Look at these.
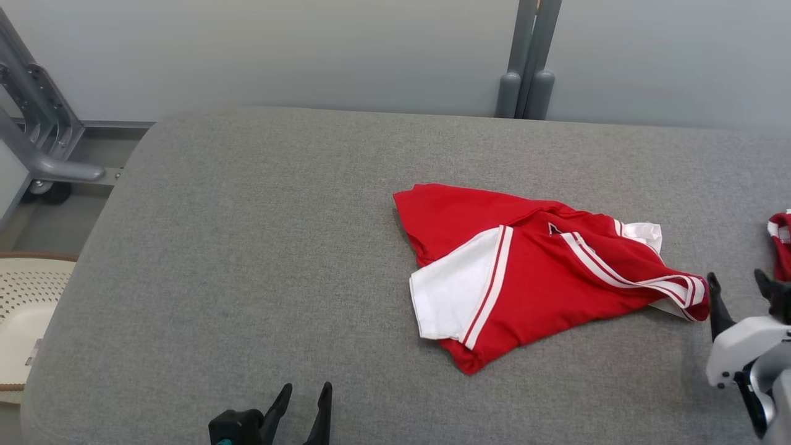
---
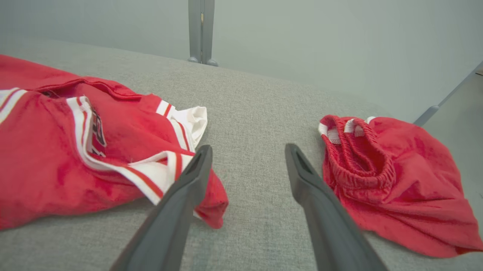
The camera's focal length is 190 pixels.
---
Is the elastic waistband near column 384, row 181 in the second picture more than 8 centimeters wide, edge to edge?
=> No.
